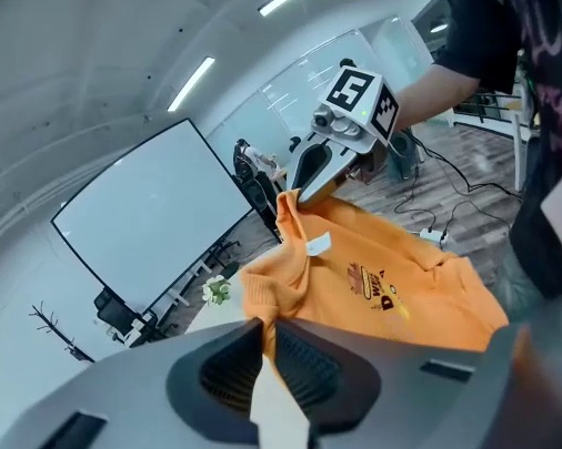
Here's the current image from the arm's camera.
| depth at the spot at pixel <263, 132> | 330 cm |
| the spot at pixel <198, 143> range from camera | 108 cm |
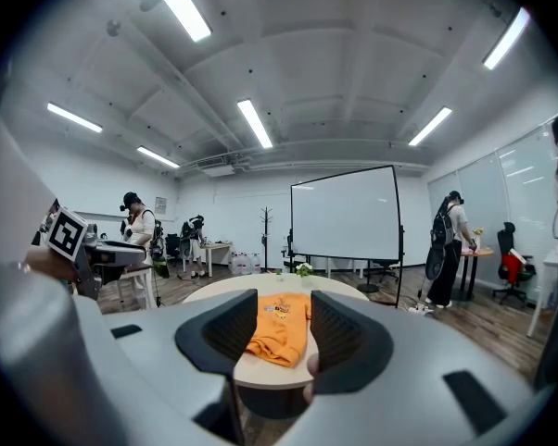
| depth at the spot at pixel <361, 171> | 121 cm |
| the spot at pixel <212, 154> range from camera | 385 cm |
